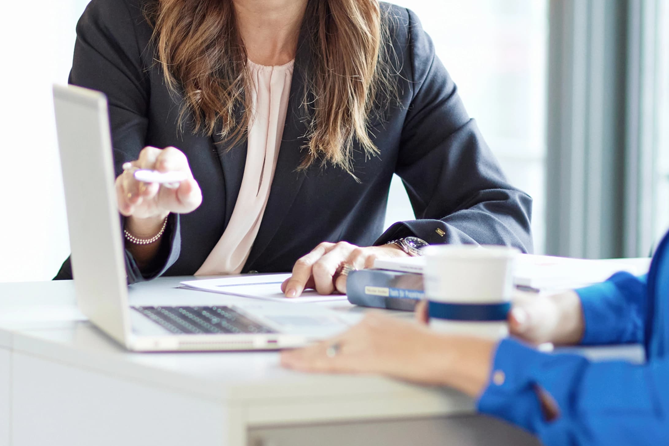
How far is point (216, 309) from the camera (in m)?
2.82
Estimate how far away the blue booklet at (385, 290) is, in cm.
319.5
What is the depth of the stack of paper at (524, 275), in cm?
368.4
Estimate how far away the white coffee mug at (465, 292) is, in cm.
265.4
